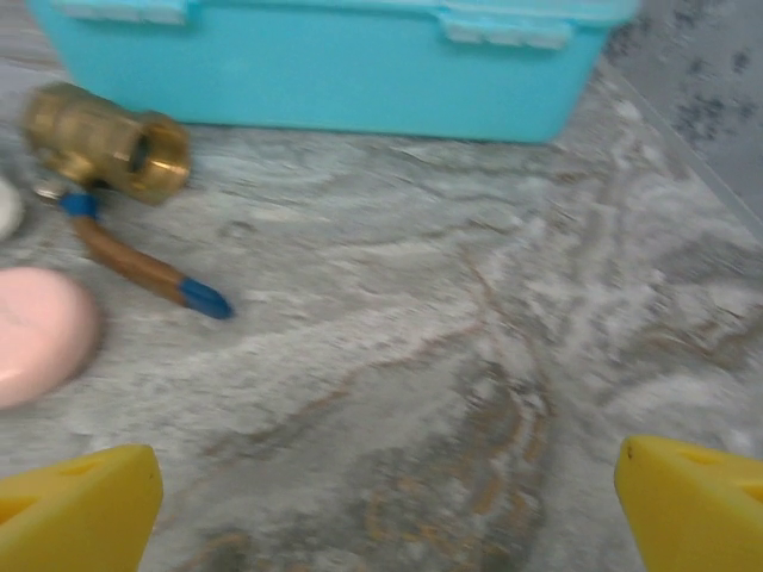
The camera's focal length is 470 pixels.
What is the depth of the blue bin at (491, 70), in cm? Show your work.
Actual span ≈ 23.9 cm
Opposite edges: (69, 71), (590, 71)
Span in pixels = 590 - 69 = 521 px
Distance = focal length × actual span / span in pixels = 470 × 23.9 / 521 = 21.6 cm
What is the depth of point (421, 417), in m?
0.154
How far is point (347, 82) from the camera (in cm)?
21.4
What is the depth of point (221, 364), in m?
0.162
